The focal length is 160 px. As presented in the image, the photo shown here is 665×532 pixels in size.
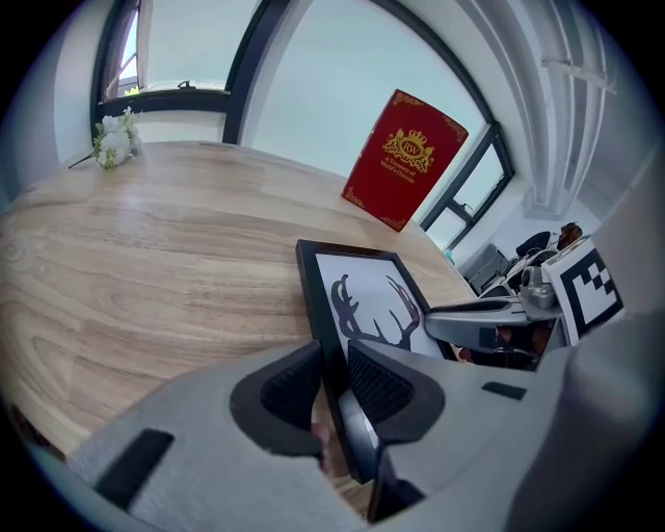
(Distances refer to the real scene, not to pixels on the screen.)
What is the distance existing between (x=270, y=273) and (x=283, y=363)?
84 millimetres

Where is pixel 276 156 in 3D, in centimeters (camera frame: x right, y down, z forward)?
(-18.3, -35.8, 44.1)

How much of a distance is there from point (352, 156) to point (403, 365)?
42.03 inches

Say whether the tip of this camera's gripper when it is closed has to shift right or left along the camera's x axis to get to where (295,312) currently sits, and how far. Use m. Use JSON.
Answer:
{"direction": "left", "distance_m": 0.038}

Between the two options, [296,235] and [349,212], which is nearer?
[296,235]

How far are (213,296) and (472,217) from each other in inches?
94.03

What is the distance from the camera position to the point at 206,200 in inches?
6.68

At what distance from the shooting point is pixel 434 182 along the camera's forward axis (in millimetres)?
268

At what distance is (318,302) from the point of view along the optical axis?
12.6cm

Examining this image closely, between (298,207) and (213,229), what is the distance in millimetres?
137

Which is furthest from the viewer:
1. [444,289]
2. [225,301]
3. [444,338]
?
[444,289]

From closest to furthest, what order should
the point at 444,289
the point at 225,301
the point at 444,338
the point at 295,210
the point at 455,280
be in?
the point at 225,301 → the point at 444,338 → the point at 295,210 → the point at 444,289 → the point at 455,280

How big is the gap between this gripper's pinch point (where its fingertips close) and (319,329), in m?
0.018

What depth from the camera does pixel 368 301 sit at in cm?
14.2

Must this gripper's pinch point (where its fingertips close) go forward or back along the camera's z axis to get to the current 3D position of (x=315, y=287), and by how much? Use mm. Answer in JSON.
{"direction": "forward", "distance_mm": 23}

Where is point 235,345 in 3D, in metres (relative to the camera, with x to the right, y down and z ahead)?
(-0.064, 0.054, 0.088)

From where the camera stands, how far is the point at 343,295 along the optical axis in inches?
5.43

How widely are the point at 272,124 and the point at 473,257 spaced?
257.7 centimetres

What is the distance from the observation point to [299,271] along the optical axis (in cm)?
14.9

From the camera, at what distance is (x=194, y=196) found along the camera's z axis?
165mm

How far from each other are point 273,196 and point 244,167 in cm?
14.7

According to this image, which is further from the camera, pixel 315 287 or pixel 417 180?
pixel 417 180

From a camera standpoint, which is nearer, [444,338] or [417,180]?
[444,338]

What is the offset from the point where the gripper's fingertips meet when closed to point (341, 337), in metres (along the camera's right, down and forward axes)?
(-0.001, 0.005, 0.008)

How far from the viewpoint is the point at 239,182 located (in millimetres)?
233

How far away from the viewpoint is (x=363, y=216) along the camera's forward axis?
1.073 feet

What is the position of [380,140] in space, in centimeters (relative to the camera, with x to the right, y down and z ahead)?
(10.1, -25.8, 26.8)
